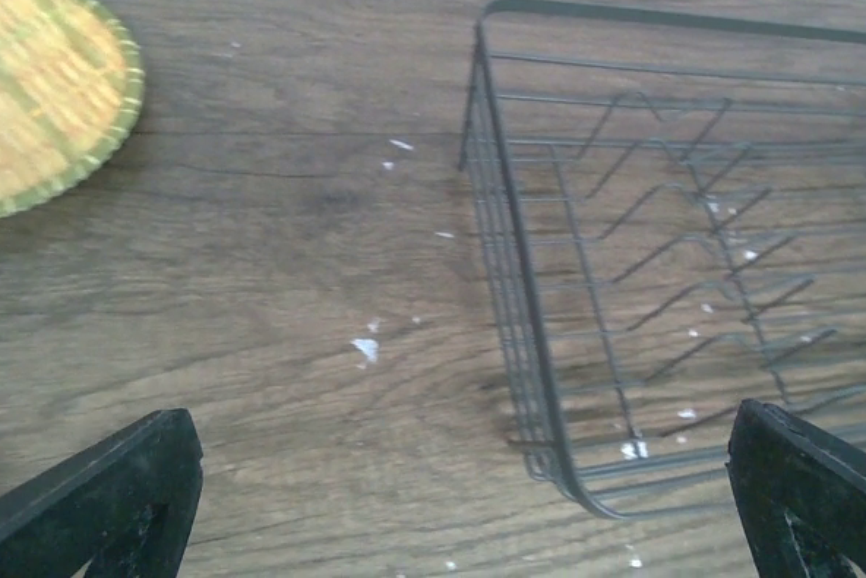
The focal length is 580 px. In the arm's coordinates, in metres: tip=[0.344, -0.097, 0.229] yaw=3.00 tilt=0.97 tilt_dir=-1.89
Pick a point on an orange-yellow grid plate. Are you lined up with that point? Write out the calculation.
Orange-yellow grid plate: at (63, 59)
Spot straight below the gripper: (358, 515)
Offset right in the picture ≈ -0.195 m
Offset up in the picture ≈ 0.242 m
Picture right, in the arm's axes = (cos(yaw), sin(yaw)) = (cos(3.00), sin(3.00)) = (-0.990, 0.141)
Picture up, in the arm's axes = (-sin(yaw), cos(yaw)) = (-0.141, -0.990)
Move = offset right × picture right + offset up × picture up = -0.195 × (-0.990, 0.141) + 0.242 × (-0.141, -0.990) = (0.159, -0.267) m
Goal = tip + move = (0.344, -0.097) + (0.159, -0.267) = (0.503, -0.364) m
Distance to move = √(0.159² + (-0.267)²) = 0.311 m
Lined up (within 0.02 m)? 0.311 ≥ 0.02, so no
